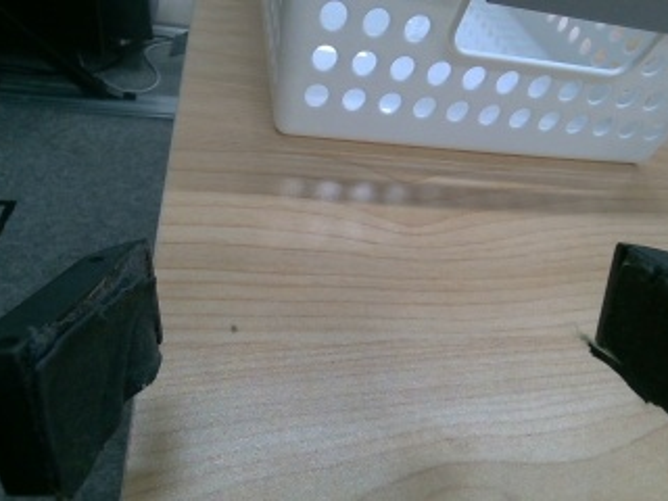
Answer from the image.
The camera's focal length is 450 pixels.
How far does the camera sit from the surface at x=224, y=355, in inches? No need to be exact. 5 in
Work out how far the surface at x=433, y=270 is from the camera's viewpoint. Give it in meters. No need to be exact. 0.16 m
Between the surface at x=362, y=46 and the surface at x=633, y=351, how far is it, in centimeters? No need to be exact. 13 cm
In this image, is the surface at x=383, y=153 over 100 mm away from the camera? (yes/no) Yes
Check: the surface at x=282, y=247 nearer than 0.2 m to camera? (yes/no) Yes
